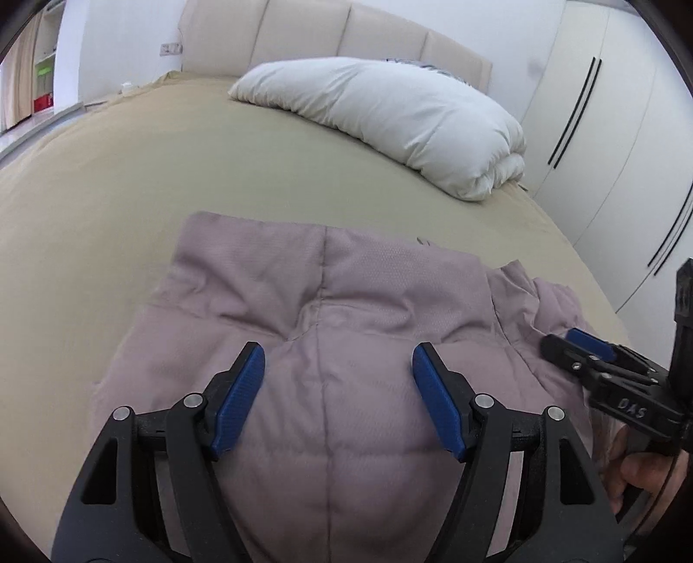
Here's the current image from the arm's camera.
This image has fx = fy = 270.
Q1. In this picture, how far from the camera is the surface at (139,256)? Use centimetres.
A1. 19.7cm.

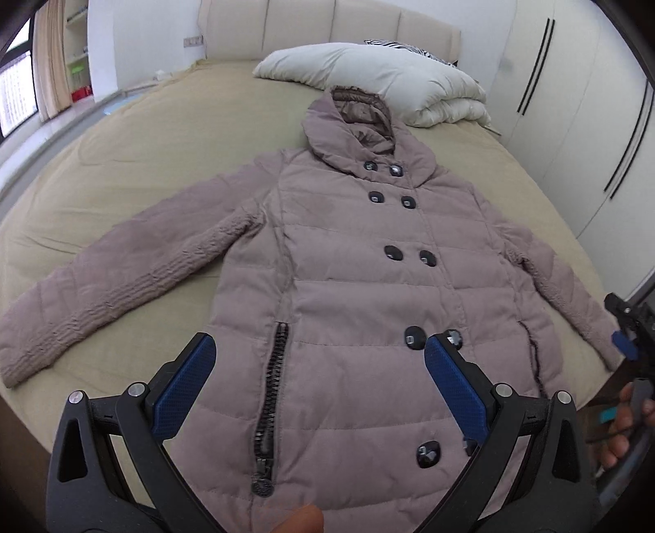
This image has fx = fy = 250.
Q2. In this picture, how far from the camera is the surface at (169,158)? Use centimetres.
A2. 47.5cm.

